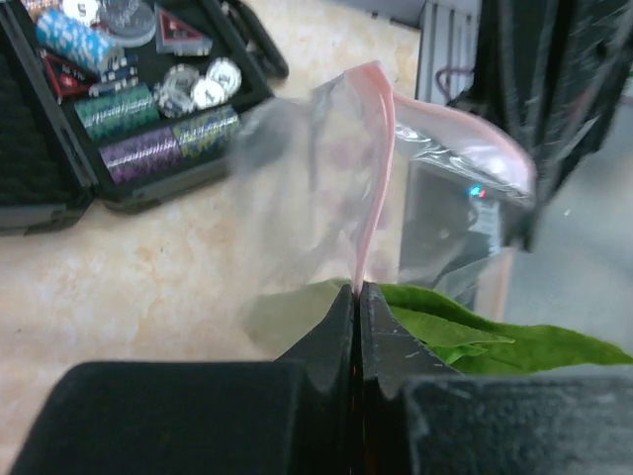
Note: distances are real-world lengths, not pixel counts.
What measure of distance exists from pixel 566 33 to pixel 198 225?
1.313 feet

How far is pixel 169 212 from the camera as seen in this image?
480mm

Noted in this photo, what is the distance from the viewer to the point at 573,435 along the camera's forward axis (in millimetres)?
29

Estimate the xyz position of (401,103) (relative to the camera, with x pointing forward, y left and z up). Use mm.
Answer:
(159, -32, 51)

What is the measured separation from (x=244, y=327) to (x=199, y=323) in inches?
1.78

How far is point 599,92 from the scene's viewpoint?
17.6 centimetres

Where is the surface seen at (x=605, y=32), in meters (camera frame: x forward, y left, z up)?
(0.150, -0.109, 0.078)

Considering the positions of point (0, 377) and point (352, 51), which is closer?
point (0, 377)

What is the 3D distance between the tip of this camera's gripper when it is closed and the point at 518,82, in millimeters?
107

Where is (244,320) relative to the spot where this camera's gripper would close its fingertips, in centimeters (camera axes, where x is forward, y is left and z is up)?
(30.7, 8.9, -6.7)

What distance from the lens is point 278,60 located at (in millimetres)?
551

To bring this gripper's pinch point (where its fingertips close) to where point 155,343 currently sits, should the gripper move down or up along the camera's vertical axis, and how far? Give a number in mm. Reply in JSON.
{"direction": "down", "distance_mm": 84}

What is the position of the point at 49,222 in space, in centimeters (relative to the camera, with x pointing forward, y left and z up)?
(39.4, 23.0, 1.3)

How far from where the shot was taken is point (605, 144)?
2.076ft

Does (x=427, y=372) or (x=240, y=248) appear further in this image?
(x=240, y=248)

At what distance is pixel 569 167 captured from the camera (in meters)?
0.20

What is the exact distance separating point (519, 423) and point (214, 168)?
45.9 centimetres

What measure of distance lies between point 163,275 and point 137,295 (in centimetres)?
3.0

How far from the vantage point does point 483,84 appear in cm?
20.1

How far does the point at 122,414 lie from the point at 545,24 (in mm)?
189

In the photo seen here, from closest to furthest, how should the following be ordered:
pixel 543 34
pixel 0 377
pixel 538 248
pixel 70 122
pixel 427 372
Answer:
pixel 427 372
pixel 543 34
pixel 0 377
pixel 70 122
pixel 538 248

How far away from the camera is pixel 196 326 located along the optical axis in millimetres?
445

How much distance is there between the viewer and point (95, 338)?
1.396ft

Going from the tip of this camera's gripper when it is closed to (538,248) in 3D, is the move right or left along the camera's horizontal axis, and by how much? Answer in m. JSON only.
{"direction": "right", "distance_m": 0.282}

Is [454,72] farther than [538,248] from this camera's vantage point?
Yes

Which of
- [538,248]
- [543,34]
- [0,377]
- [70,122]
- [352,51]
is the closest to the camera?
[543,34]

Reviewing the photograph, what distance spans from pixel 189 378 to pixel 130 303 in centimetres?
44.5
